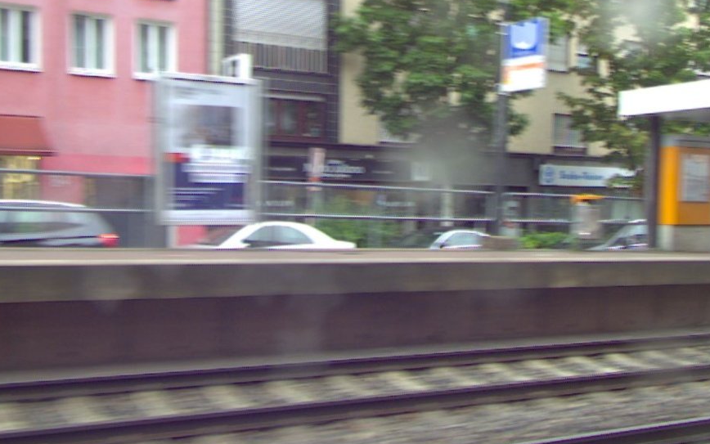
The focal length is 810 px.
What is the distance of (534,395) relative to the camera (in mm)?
7422

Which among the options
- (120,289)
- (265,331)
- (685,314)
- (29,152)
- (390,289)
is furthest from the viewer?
(29,152)

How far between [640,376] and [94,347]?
18.3 ft

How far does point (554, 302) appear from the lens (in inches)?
464

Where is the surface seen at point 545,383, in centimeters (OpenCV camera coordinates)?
(178, 146, 770)

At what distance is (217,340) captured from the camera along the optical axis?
898 centimetres

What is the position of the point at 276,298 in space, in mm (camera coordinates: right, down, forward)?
(-933, 857, 9377)

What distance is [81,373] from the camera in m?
7.83

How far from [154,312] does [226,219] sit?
2204 mm

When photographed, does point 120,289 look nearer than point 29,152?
Yes

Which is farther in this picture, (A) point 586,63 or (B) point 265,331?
(A) point 586,63

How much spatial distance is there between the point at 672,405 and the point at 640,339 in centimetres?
356

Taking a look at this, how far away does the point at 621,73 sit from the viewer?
24.9 meters

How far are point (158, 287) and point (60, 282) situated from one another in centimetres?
96

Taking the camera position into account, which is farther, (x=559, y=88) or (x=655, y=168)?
(x=559, y=88)

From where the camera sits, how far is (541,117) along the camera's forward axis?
1101 inches

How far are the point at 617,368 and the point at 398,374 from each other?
2.14 metres

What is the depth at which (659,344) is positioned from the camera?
1080 centimetres

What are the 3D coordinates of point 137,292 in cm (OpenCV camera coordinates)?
(-215, 67, 780)

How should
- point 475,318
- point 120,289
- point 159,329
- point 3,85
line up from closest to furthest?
point 120,289
point 159,329
point 475,318
point 3,85

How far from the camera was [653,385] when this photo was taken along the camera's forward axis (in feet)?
26.6

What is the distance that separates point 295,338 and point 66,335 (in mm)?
2664

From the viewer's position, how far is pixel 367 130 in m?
24.1
